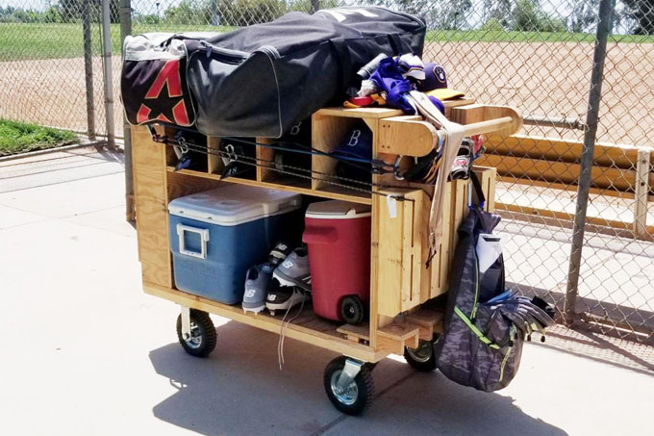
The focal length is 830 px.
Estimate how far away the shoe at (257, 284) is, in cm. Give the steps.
Edge pixels: (264, 262), (253, 313)
True span across the view: about 25.2 cm
Apparent span = sqrt((264 - 253)^2 + (313 - 262)^2) = 52 px
Distance = focal length * true span / apparent span = 830 * 25.2 / 52 = 402.2 cm
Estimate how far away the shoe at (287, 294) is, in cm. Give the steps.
Edge pixels: (266, 297), (310, 297)
True span across the view: about 20.9 cm
Apparent span = 310 - 266 = 44 px
Distance = focal length * true span / apparent span = 830 * 20.9 / 44 = 394.2 cm
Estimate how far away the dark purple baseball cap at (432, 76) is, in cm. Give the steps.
Edge pixels: (417, 85), (447, 85)
True span across the view: about 14.3 cm
Apparent span = 447 - 417 = 30 px
Distance = focal length * true span / apparent span = 830 * 14.3 / 30 = 395.6 cm
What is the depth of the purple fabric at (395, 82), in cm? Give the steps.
Edge pixels: (380, 61), (415, 114)
True span across the view: about 27.4 cm
Apparent span = sqrt((415 - 380)^2 + (114 - 61)^2) = 64 px
Distance = focal length * true span / apparent span = 830 * 27.4 / 64 = 355.3 cm
